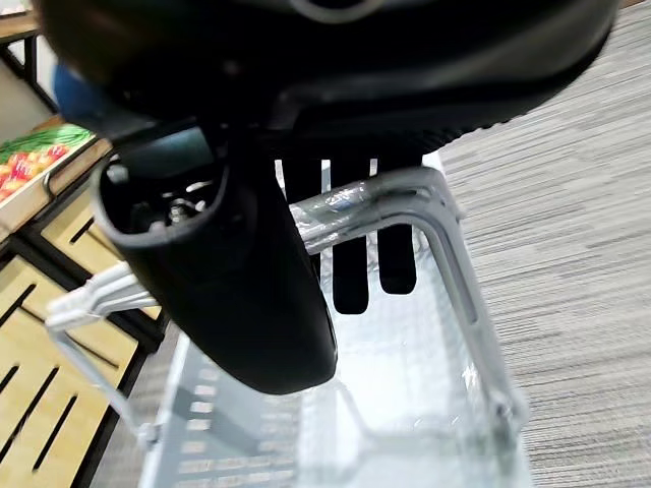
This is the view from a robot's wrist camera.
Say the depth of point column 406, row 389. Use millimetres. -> 350 mm
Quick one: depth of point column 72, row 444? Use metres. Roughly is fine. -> 0.82 m
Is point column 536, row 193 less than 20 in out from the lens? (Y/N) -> N
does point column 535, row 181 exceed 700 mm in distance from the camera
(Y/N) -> Y
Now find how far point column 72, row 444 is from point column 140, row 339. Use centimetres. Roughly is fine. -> 34 cm
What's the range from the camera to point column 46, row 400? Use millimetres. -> 801 mm
